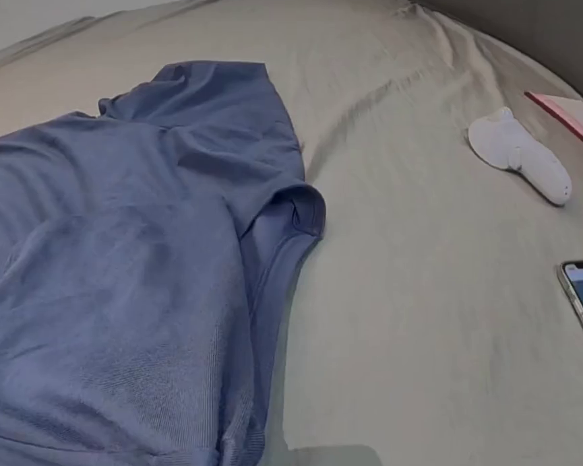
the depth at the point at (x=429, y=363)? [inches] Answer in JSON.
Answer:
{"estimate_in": 8.1}
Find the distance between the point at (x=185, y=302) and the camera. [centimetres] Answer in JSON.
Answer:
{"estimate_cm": 20.4}
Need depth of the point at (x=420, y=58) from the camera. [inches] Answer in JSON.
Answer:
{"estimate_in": 23.7}
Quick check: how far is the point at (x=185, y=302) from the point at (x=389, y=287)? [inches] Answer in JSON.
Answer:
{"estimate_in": 5.1}
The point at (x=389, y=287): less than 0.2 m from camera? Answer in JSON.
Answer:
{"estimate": false}
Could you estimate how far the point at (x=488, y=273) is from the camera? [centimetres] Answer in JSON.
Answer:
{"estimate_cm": 26.0}
